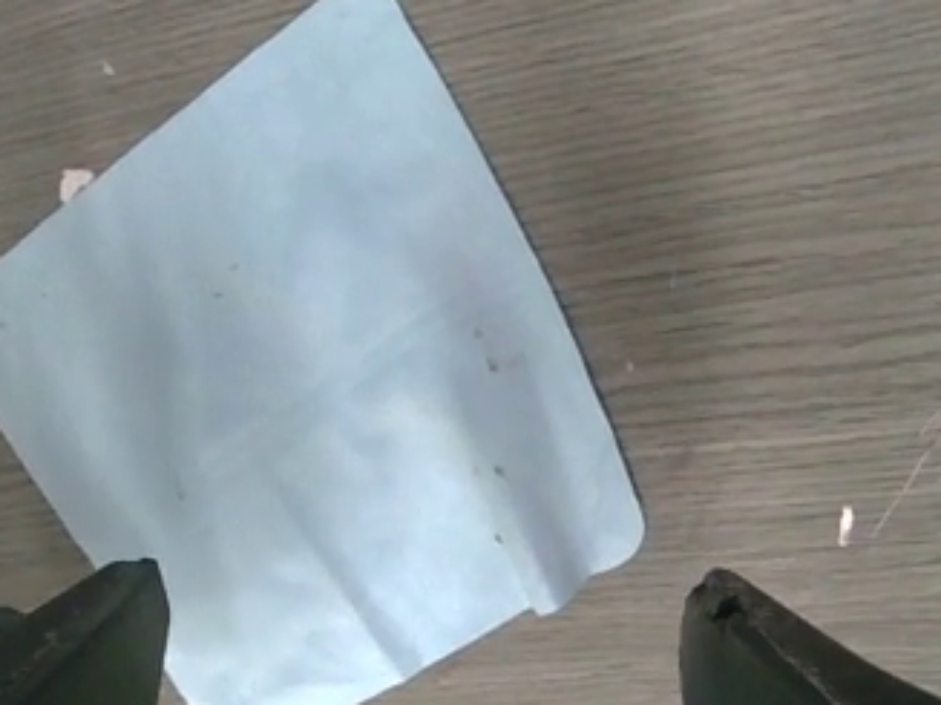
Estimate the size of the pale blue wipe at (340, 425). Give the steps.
Real span ≈ 13.3 cm
Edge pixels: (144, 140), (484, 632)
Apparent span = √((484 - 144)² + (632 - 140)²) = 598 px
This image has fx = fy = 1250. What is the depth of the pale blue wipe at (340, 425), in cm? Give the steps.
Distance from the camera = focal length · real span / apparent span = 1250 · 13.3 / 598 = 27.8 cm
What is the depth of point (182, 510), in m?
0.295
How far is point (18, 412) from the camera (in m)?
0.302
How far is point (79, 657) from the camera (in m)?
0.117
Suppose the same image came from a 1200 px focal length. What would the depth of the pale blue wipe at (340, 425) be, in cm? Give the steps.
Distance from the camera = focal length · real span / apparent span = 1200 · 13.3 / 598 = 26.7 cm
